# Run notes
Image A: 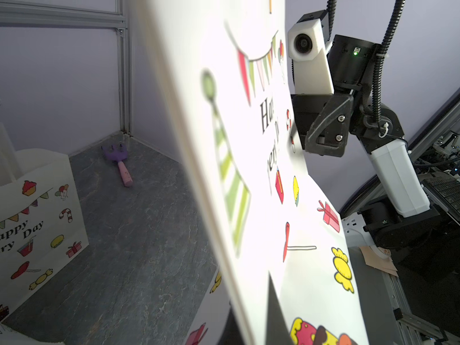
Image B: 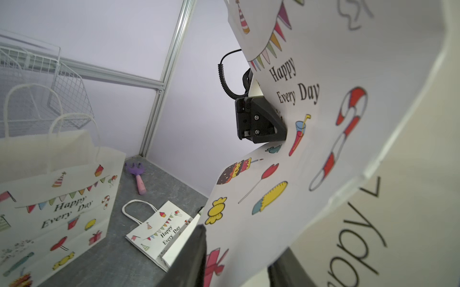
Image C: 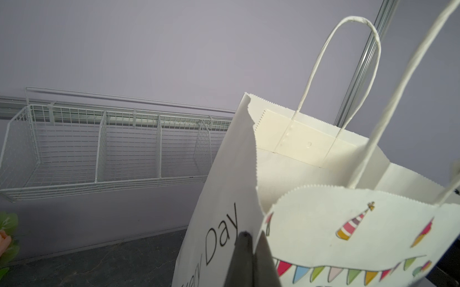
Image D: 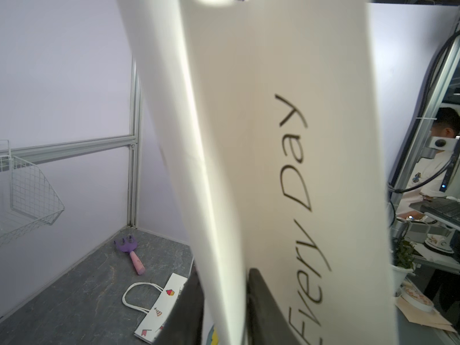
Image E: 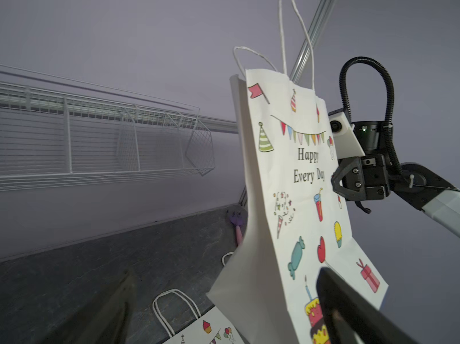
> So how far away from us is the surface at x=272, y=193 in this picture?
about 17cm
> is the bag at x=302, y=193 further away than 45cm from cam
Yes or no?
no
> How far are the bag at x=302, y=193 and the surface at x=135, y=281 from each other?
about 52cm
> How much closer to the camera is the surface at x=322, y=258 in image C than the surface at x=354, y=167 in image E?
18cm
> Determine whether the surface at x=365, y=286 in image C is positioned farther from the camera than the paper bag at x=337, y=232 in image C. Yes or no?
yes
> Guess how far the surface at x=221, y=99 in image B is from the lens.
about 79cm
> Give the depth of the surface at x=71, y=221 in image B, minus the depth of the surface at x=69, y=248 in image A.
-13cm
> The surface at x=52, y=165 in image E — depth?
about 43cm
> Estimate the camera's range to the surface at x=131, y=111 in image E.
about 48cm
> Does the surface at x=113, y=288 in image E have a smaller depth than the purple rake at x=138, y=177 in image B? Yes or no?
yes
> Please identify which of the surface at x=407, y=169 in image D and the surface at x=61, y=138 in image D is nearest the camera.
the surface at x=61, y=138 in image D
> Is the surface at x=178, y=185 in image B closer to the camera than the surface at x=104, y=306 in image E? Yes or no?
no
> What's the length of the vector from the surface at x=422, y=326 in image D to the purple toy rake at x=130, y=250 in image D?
about 105cm
